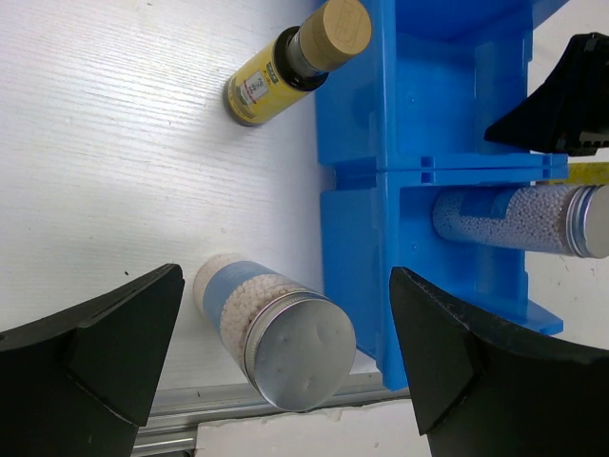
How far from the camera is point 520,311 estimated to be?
14.62 inches

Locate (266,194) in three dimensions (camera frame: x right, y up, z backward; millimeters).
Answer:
(-26, 32, -324)

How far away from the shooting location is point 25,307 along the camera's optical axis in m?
0.257

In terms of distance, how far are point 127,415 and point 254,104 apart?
0.214 m

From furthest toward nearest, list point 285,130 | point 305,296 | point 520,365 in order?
1. point 285,130
2. point 305,296
3. point 520,365

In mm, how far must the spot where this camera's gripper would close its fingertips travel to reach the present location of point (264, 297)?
49

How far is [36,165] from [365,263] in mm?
240

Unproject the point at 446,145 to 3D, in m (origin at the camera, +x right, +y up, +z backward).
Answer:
(0.160, 0.093, -0.399)

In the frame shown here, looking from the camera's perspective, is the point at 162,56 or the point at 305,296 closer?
the point at 305,296

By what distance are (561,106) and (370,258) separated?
22.7 centimetres

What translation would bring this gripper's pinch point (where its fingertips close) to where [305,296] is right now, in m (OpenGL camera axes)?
(0.010, -0.015, -0.033)

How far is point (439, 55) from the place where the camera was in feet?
1.259

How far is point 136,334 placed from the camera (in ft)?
0.363

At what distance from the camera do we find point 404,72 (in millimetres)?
369

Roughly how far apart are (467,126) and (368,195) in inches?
8.51

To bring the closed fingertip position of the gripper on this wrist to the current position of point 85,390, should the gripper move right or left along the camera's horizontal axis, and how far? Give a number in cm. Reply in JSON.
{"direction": "left", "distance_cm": 4.3}

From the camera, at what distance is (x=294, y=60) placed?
201 millimetres

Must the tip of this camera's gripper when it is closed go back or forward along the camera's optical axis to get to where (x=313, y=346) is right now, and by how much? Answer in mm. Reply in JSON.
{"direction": "forward", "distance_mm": 31}

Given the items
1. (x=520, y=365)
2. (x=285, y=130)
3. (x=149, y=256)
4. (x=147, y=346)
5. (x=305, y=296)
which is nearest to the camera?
(x=520, y=365)

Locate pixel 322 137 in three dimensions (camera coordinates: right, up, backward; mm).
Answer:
(22, 83, -329)

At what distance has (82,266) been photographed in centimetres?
26.9

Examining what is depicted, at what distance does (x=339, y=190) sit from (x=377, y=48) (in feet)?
0.368

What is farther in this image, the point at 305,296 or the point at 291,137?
the point at 291,137

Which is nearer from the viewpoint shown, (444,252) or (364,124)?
(364,124)

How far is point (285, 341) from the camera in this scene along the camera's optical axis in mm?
174

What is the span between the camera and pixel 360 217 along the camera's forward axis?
28.3cm
